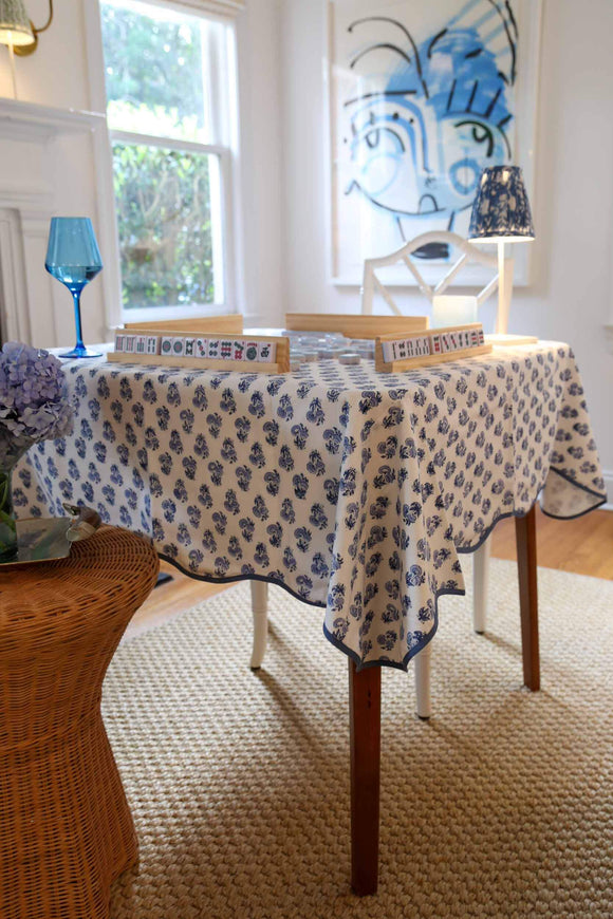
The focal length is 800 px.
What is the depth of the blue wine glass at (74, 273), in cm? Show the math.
Edge pixels: (73, 217), (73, 358)
True size ≈ 27.6 cm
Apparent size = 358 − 217 = 141 px
Distance = focal length × true size / apparent size = 800 × 27.6 / 141 = 156.6 cm
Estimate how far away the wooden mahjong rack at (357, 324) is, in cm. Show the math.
Edge pixels: (286, 324), (428, 328)
True size ≈ 29.1 cm
Apparent size = √((428 − 286)² + (328 − 324)²) = 142 px
Distance = focal length × true size / apparent size = 800 × 29.1 / 142 = 163.9 cm
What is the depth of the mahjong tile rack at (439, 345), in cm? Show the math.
Edge pixels: (374, 362), (490, 345)
True size ≈ 19.1 cm
Apparent size = √((490 − 374)² + (362 − 345)²) = 117 px
Distance = focal length × true size / apparent size = 800 × 19.1 / 117 = 130.6 cm
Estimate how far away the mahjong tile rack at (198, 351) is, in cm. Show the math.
Edge pixels: (114, 347), (289, 356)
True size ≈ 28.7 cm
Apparent size = √((289 − 114)² + (356 − 347)²) = 175 px
Distance = focal length × true size / apparent size = 800 × 28.7 / 175 = 131.2 cm
